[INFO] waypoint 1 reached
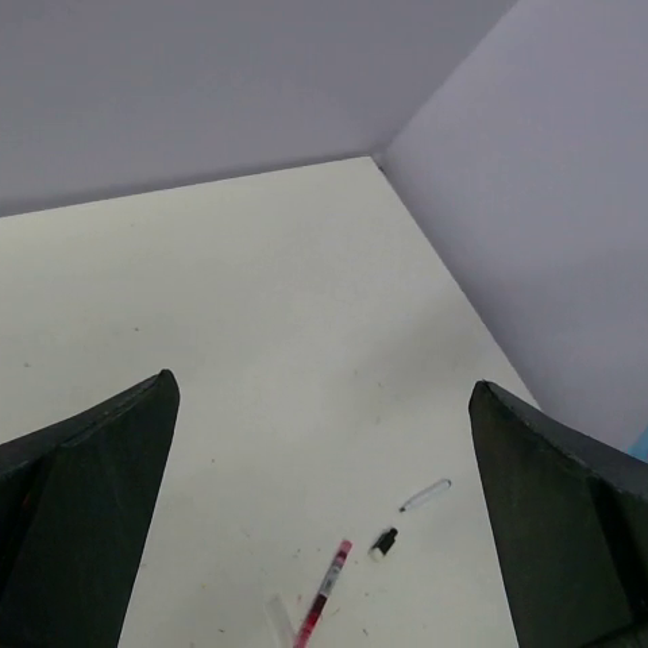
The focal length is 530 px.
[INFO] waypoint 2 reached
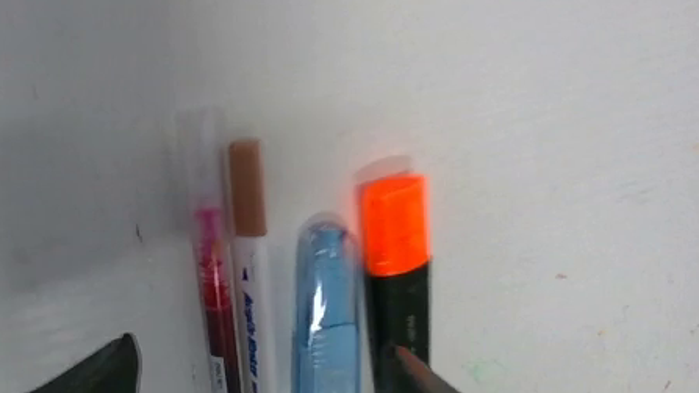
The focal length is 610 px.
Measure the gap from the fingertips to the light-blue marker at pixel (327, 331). The distance separating the light-blue marker at pixel (327, 331) from the fingertips is 8.1 centimetres.
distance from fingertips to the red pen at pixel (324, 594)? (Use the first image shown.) Measured at the fingertips, my distance to the red pen at pixel (324, 594) is 42.2 centimetres.
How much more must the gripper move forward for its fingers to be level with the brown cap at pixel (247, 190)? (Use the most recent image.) The forward distance from the fingertips along the tool axis to the brown cap at pixel (247, 190) is 6.9 centimetres.
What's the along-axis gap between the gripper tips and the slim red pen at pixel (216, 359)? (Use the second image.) Moving straight along its axis, the tool tip reaches the level of the slim red pen at pixel (216, 359) after 3.6 centimetres.
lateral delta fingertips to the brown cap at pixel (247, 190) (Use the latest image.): The left-right offset of the brown cap at pixel (247, 190) with respect to the end effector is 0.7 centimetres to the left.
